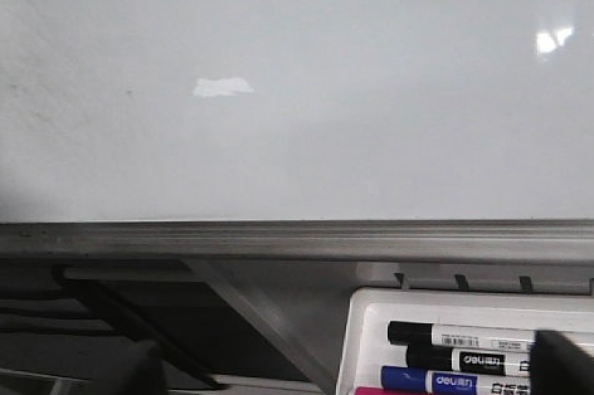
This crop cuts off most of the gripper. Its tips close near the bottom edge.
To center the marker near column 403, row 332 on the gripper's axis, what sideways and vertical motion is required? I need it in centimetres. Right: 4.4 centimetres, down: 15.8 centimetres.
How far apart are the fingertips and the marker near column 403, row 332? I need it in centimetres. Approximately 31.9 centimetres.
